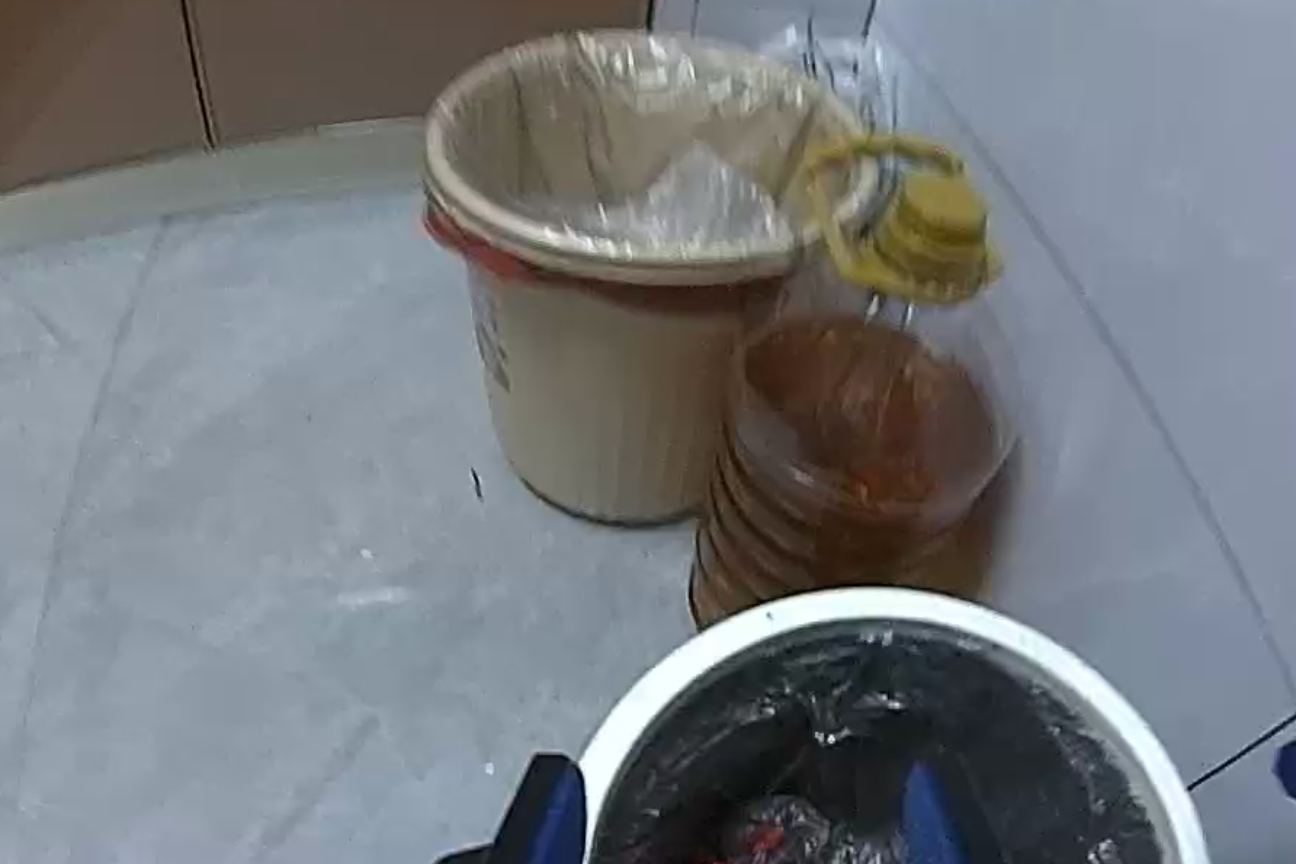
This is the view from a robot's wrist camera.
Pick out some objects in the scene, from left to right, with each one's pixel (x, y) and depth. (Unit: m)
beige trash bin: [618, 208], 0.602 m
large plastic oil bottle: [869, 417], 0.462 m

